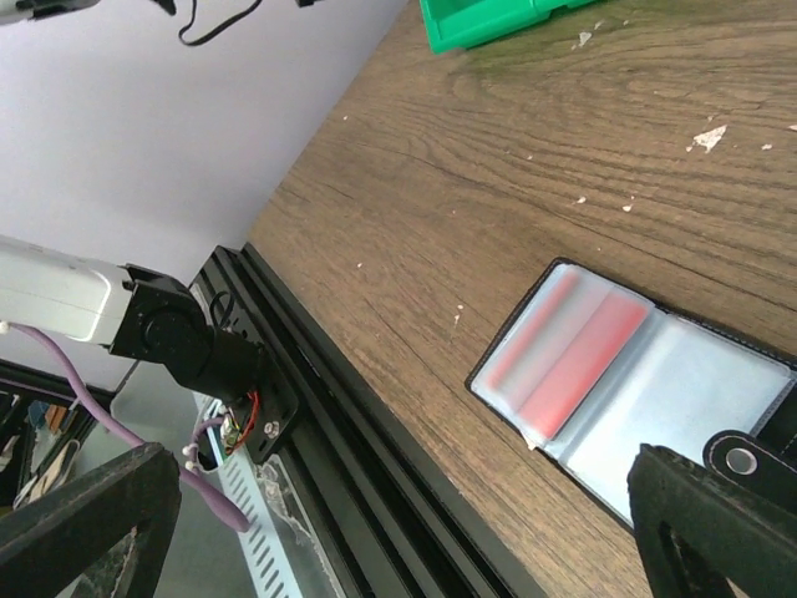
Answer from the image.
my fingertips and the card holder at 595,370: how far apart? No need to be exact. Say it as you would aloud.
one hundred eighty-nine millimetres
